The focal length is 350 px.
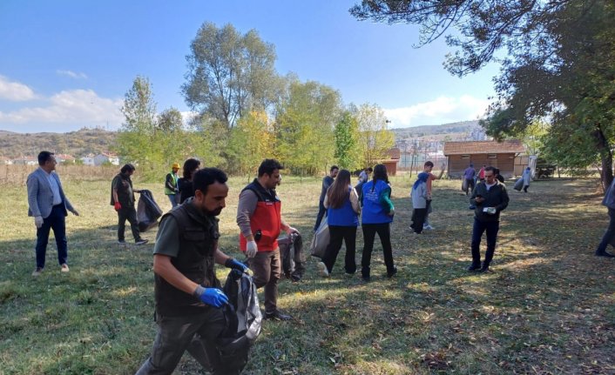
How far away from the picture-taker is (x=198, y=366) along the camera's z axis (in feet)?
10.6

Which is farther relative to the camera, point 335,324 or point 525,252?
point 525,252

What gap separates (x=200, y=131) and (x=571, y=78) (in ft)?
86.9

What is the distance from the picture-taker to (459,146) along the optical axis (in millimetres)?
41531

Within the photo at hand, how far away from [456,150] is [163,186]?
32669mm

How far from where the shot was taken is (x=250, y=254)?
3496mm

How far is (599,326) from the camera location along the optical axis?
4086mm

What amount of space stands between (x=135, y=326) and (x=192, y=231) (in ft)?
8.37

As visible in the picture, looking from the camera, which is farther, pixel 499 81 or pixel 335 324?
pixel 499 81

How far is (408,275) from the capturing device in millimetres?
6051

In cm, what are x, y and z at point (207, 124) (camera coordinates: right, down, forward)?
(-1017, -639, 3522)

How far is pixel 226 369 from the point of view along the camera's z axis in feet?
7.99

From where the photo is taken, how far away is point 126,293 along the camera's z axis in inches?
197

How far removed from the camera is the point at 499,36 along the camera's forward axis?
25.6 ft

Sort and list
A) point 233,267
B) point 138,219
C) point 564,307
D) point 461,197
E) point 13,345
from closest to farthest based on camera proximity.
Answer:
point 233,267 < point 13,345 < point 564,307 < point 138,219 < point 461,197

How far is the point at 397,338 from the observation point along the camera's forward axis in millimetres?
3832

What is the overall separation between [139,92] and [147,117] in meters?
3.15

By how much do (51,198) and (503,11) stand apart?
926 centimetres

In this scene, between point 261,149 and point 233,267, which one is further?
point 261,149

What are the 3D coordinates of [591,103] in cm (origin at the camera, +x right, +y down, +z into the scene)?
(684, -201, 831)

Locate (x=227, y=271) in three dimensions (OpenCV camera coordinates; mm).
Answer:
(-1416, 1501, 6137)

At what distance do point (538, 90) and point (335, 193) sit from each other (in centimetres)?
689

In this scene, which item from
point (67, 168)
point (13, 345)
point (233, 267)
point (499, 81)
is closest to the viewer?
point (233, 267)
